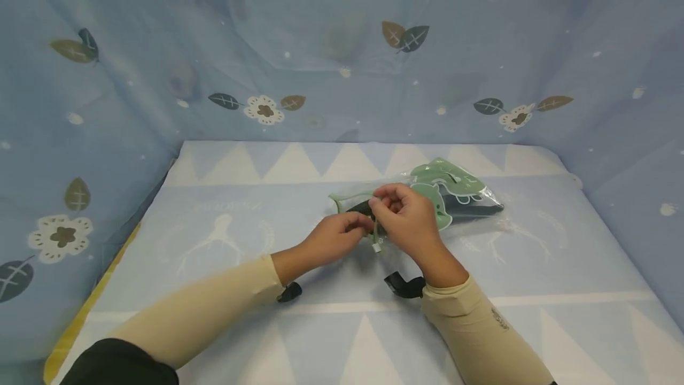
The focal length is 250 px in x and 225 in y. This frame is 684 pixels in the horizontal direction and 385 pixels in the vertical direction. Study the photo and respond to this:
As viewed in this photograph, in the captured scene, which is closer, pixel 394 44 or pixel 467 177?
pixel 394 44

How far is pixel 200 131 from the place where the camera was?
70.1 centimetres

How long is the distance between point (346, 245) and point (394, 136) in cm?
42.0

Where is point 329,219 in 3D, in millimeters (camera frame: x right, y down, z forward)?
(-23, 46, 396)

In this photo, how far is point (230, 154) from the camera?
69.2cm

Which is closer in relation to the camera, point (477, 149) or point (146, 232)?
point (146, 232)

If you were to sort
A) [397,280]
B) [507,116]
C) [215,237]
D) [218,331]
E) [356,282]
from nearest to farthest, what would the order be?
[218,331]
[397,280]
[356,282]
[215,237]
[507,116]

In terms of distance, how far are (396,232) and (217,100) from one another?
54.8 centimetres

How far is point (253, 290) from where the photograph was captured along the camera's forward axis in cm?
31.9

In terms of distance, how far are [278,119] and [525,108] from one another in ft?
1.955

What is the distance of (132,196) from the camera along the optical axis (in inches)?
22.26

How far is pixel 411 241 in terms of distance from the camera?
332 millimetres

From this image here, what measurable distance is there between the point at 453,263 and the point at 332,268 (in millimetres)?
228

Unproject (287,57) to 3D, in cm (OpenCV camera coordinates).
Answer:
(-11.5, -30.2, 50.7)

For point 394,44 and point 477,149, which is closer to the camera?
point 394,44

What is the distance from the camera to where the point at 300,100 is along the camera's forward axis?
23.92 inches

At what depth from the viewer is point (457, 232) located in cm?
52.2

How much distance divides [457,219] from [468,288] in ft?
0.806

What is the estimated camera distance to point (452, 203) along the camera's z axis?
1.781 feet

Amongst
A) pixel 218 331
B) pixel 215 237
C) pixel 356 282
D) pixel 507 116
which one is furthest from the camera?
pixel 507 116

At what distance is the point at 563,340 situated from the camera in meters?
0.408

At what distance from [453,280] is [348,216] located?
0.175m

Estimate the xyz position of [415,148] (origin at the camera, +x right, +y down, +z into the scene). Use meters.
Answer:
(0.194, -0.134, 0.689)
